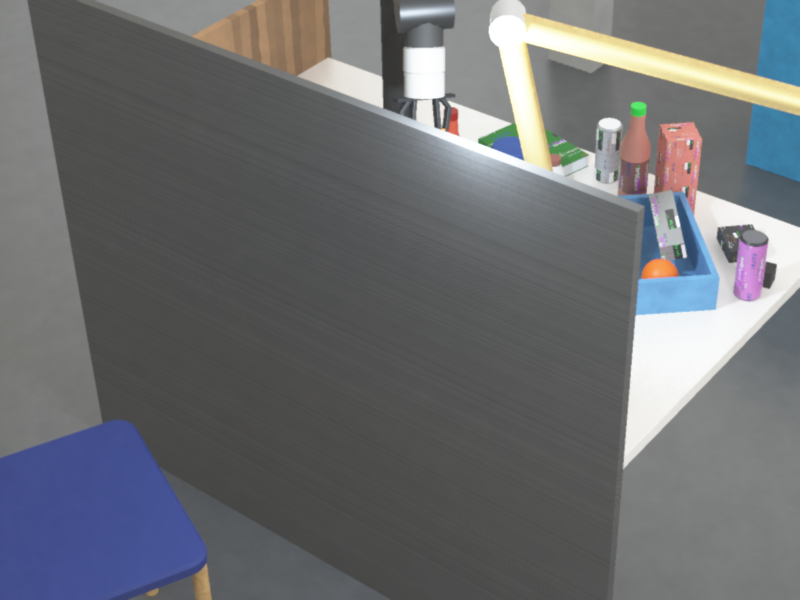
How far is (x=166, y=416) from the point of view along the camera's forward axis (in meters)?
3.50

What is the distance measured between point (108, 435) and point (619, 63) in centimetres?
120.9

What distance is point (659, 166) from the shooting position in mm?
3222

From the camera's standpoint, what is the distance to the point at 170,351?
3.36 meters

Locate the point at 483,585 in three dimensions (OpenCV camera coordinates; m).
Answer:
(0.161, 0.550, 3.056)

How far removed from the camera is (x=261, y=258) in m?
2.99

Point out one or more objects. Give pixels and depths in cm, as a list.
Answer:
- bottle (634, 155): 320.6 cm
- can (608, 150): 331.6 cm

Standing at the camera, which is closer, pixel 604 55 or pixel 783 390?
pixel 604 55

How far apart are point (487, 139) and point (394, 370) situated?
2.536 ft

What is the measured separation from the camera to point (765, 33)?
14.315 ft

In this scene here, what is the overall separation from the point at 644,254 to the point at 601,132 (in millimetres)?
305

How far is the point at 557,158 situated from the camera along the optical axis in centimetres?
325.4

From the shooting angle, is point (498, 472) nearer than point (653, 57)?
No

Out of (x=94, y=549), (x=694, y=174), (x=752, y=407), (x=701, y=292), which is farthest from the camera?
(x=752, y=407)

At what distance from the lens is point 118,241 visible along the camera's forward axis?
3.27 metres

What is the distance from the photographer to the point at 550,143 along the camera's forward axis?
11.327ft

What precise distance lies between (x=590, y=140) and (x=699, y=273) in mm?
1739

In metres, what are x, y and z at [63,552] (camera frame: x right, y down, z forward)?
(-0.590, 0.443, 2.780)
